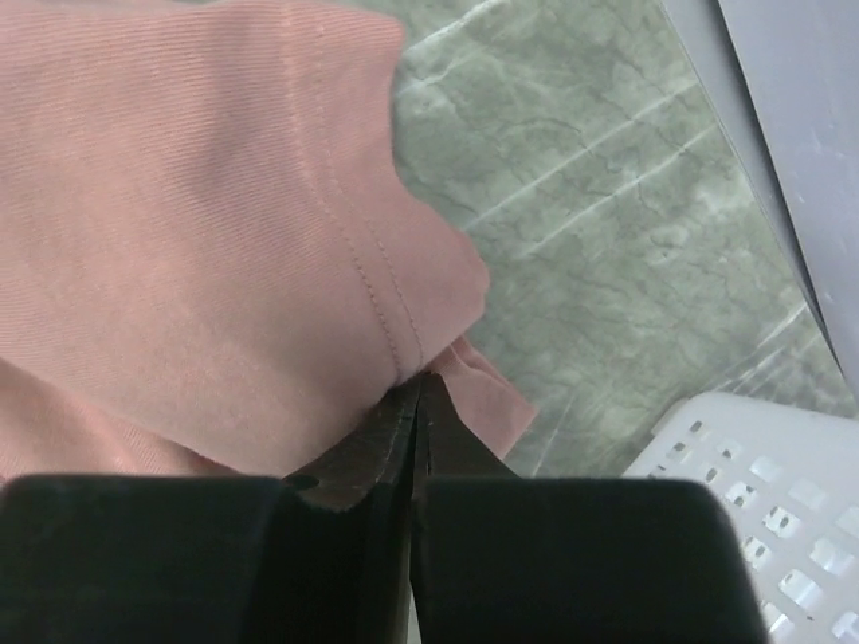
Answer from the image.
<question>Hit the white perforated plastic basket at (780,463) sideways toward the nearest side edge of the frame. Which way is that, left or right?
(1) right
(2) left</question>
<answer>1</answer>
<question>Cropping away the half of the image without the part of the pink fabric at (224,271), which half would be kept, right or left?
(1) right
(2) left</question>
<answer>2</answer>
